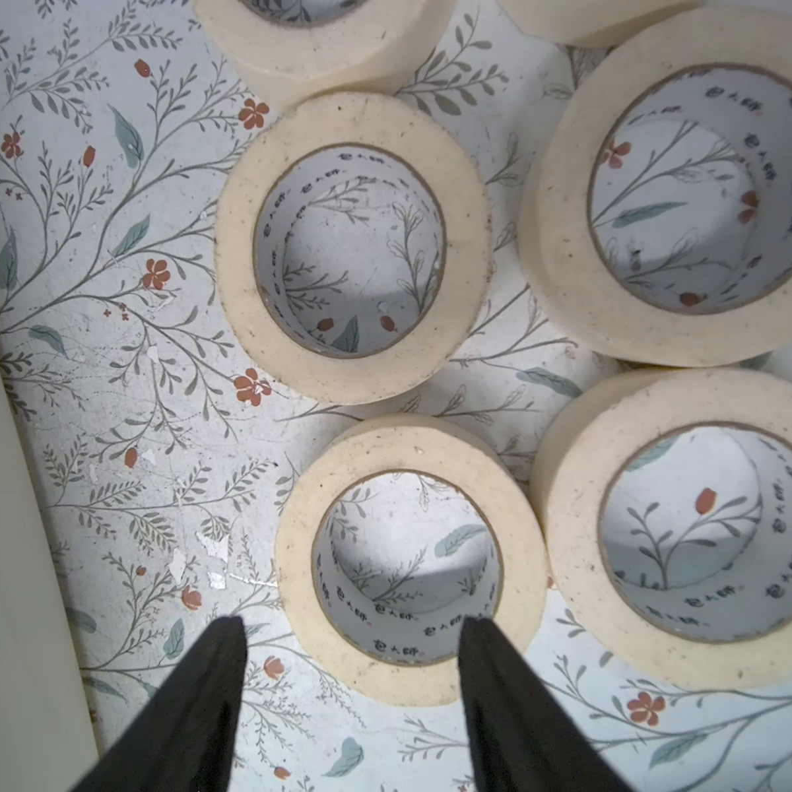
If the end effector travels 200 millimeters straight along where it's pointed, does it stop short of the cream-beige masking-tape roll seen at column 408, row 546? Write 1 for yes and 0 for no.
0
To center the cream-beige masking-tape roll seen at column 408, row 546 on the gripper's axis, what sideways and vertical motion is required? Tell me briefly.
It's 25 millimeters right and 81 millimeters down.
